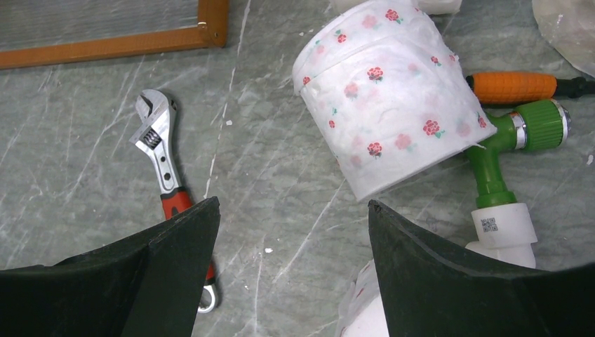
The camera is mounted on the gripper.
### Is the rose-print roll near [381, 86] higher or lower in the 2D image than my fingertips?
higher

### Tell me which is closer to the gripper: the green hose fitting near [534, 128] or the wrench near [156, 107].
the green hose fitting

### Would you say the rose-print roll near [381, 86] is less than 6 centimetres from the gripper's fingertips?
nope

